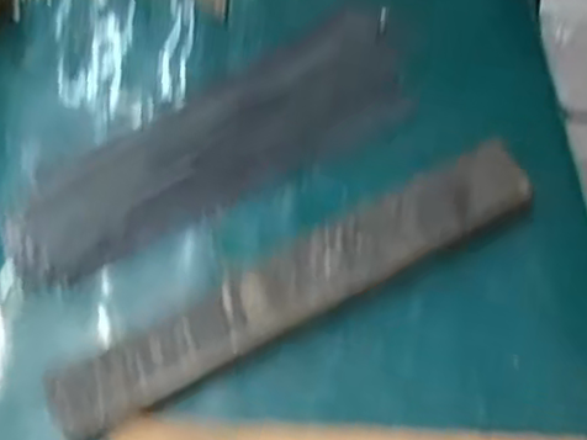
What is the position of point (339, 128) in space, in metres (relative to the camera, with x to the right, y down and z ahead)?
(0.020, -0.040, 0.372)

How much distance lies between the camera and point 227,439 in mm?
310

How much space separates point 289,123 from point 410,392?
129 mm

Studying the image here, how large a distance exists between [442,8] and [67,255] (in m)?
0.21

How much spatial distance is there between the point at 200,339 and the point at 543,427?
0.13 metres

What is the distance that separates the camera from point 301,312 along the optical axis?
0.32m

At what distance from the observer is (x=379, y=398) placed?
31.9 cm

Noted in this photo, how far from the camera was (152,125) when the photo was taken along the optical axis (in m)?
0.38

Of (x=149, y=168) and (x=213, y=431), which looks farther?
(x=149, y=168)

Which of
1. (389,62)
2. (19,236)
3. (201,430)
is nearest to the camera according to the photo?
(201,430)

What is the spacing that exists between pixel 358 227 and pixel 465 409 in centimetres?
8.4

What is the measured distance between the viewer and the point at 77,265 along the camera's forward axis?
0.35 m

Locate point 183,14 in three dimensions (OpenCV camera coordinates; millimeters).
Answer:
(-53, -98, 411)

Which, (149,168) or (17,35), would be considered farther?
(17,35)

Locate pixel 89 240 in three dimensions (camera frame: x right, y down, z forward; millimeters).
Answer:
(-86, 9, 355)

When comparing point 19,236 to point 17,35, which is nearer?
point 19,236

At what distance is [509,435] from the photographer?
1.020 ft

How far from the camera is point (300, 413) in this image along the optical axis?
0.32 meters

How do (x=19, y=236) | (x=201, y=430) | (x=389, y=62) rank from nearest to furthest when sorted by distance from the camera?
(x=201, y=430)
(x=19, y=236)
(x=389, y=62)

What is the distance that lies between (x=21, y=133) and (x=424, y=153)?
0.18m

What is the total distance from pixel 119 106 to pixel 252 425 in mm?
161

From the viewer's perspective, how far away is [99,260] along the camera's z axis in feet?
1.15

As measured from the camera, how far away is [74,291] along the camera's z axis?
1.121ft
